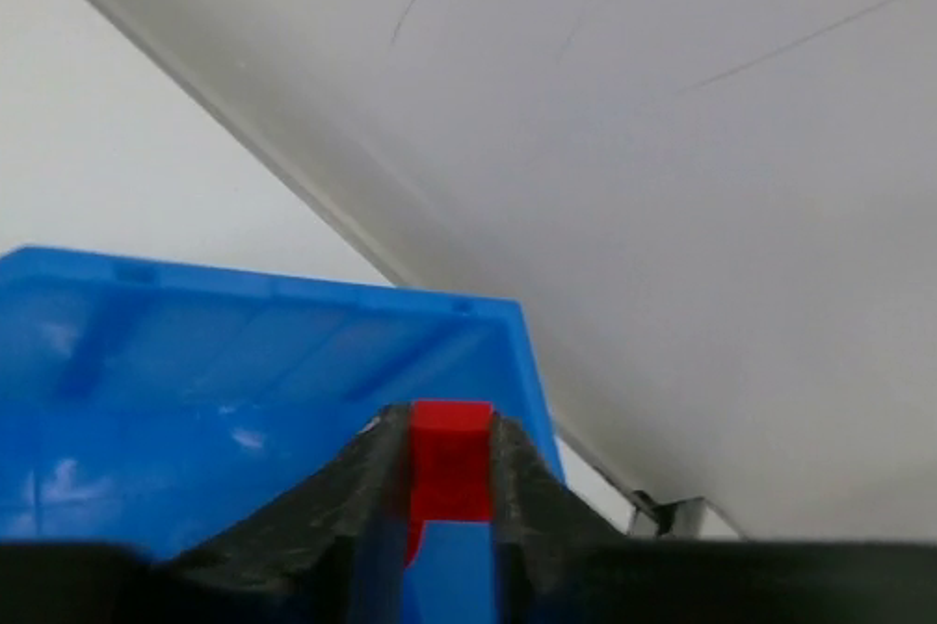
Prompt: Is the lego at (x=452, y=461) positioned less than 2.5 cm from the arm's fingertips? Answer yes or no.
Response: Yes

